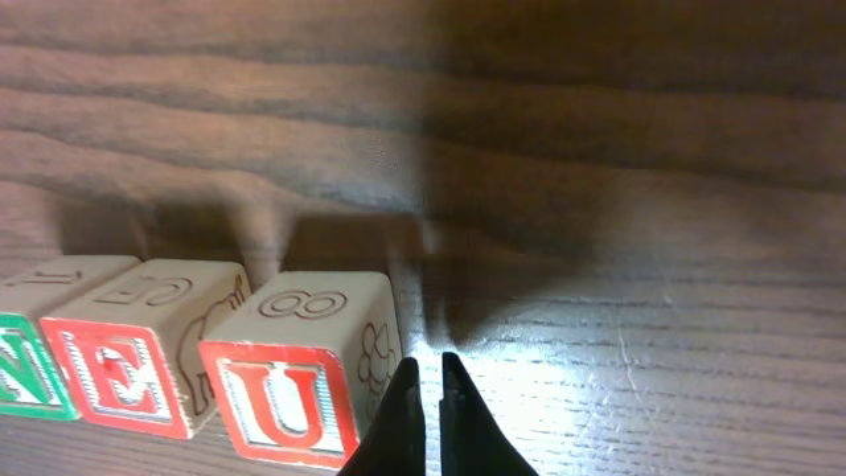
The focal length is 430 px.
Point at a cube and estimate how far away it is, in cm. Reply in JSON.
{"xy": [127, 331], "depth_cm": 8.4}
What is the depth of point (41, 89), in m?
0.10
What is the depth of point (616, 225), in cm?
8.5
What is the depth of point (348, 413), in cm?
8.1
